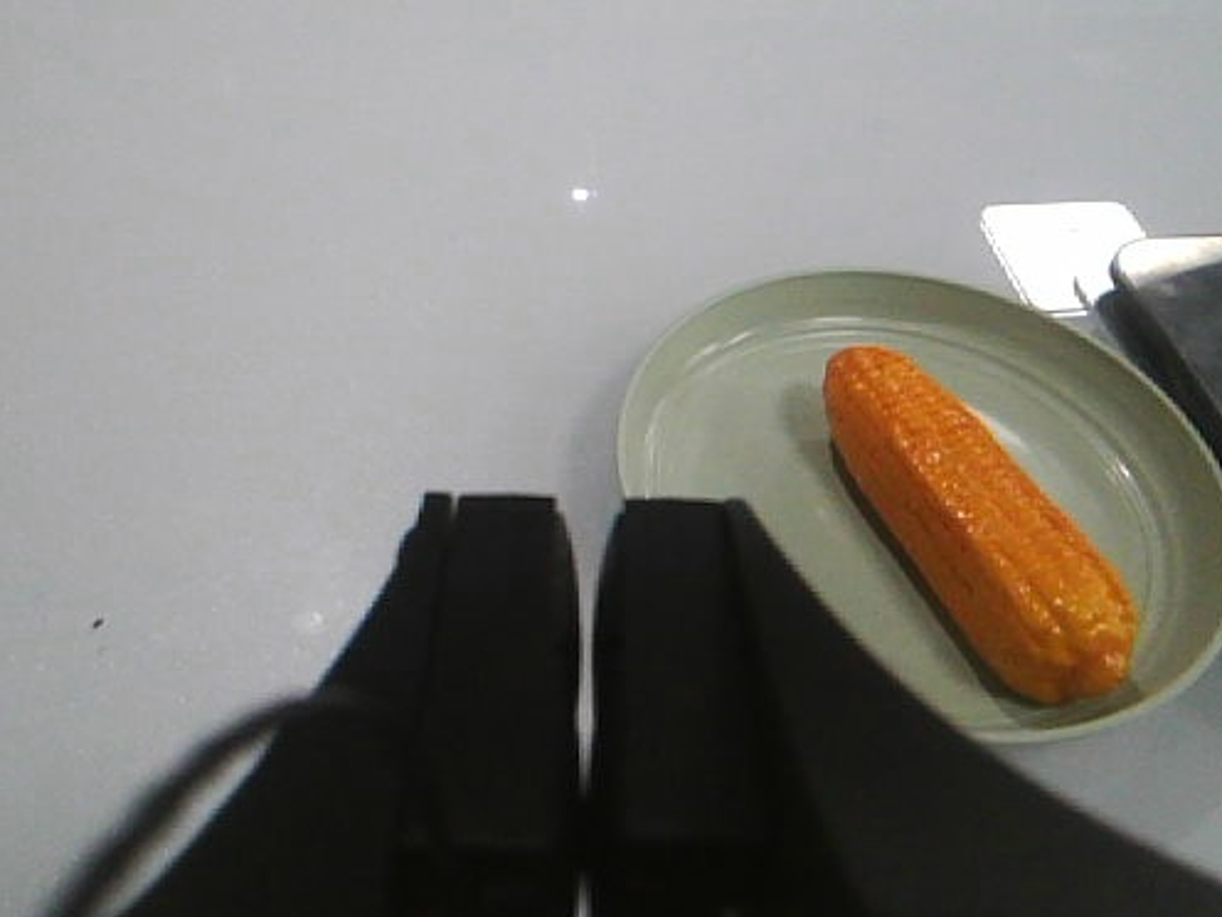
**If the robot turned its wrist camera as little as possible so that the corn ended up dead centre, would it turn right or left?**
Right

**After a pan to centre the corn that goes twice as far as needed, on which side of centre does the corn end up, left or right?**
Left

